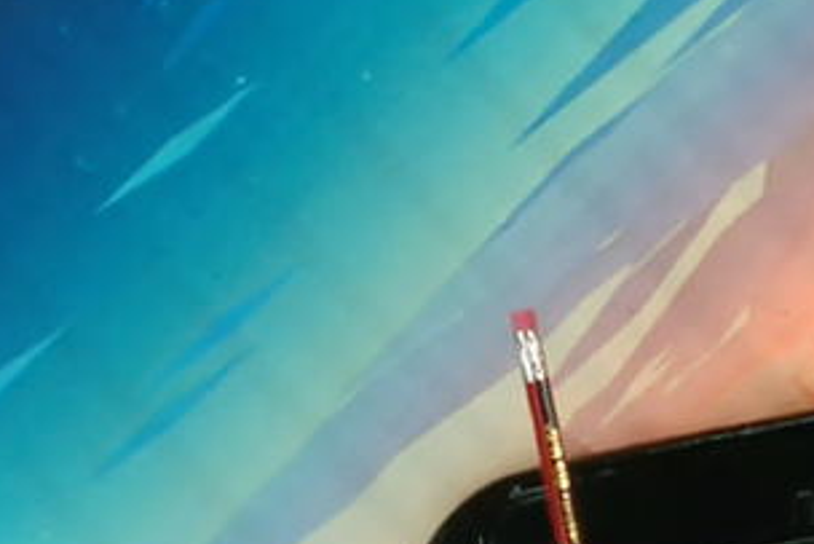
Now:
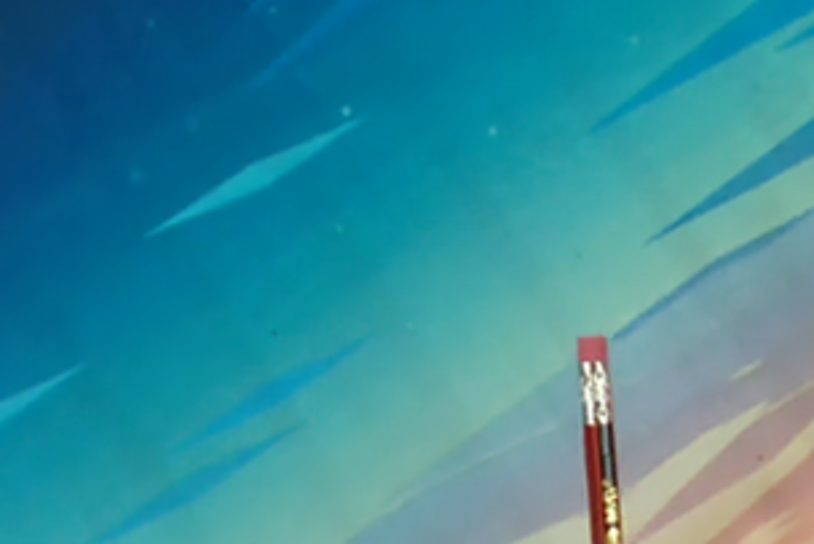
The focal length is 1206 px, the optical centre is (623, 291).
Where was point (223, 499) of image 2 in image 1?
[198, 419]
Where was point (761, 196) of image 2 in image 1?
[596, 93]
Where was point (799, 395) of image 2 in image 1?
[654, 252]
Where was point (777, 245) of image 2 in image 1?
[616, 131]
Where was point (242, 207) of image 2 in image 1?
[168, 175]
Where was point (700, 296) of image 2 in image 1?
[559, 184]
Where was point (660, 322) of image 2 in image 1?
[530, 212]
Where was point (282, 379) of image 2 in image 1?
[228, 312]
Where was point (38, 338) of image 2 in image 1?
[20, 313]
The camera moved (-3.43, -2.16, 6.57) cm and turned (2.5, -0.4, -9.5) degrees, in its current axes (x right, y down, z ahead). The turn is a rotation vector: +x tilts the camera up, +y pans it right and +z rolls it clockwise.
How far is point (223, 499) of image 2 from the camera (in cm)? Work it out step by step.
Same point in image 1: (198, 419)
Lens distortion: small
Corrected for the turn = (198, 419) rotated by (-2.5, 0.4, 9.5) degrees = (186, 400)
Shift in y = 400 - 499 = -99 px
Pixels from centre = 400 - 291 = 109 px
Depth = (focal length × move down - pixels from centre × move ahead) / shift = (1206 × (-2.16) - 109 × 6.57) / (-99) = (-2604.96 - 716.13) / (-99) = -3321.09 / (-99) = 33.5 cm
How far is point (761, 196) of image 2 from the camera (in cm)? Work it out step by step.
Same point in image 1: (596, 93)
Lens distortion: small
Corrected for the turn = (596, 93) rotated by (-2.5, 0.4, 9.5) degrees = (633, 145)
Shift in x = 633 - 761 = -128 px
Pixels from centre = 633 - 623 = 10 px
Depth = (focal length × move right - pixels from centre × move ahead) / shift = (1206 × (-3.43) - 10 × 6.57) / (-128) = (-4136.58 - 65.7) / (-128) = -4202.28 / (-128) = 32.8 cm
